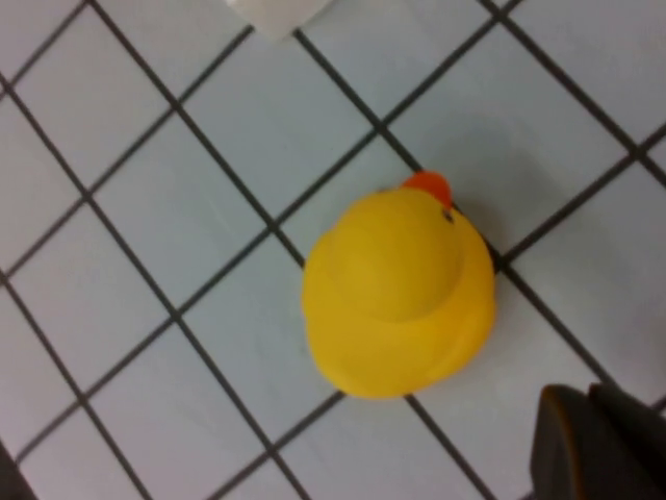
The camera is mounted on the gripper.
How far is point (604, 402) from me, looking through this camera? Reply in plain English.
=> The camera is 10.4 cm from point (604, 402).
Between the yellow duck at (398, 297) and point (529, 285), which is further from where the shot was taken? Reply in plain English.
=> Point (529, 285) is more distant.
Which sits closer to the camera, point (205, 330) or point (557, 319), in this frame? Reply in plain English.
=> Point (557, 319) is closer.
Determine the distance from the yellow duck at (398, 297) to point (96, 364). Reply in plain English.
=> I'd say 11.7 cm.
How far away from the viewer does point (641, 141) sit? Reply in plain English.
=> Close to 15.4 cm.
